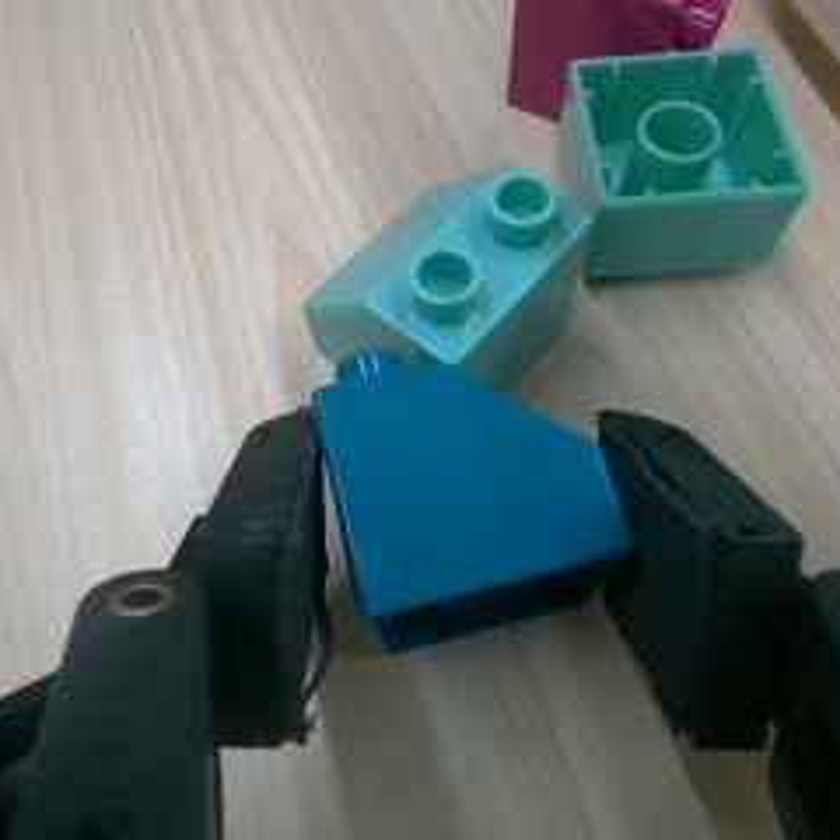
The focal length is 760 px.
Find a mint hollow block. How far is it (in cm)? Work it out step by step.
Pixel: (680, 162)
Opposite edges: (673, 53), (692, 272)
Apparent size = sqrt((692 - 673)^2 + (272 - 53)^2) = 220 px
Actual size: about 3.6 cm
Depth = focal length * actual size / apparent size = 760 * 3.6 / 220 = 12.4 cm
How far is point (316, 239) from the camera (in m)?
0.14
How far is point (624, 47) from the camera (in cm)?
13.1
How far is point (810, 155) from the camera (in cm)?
14.4
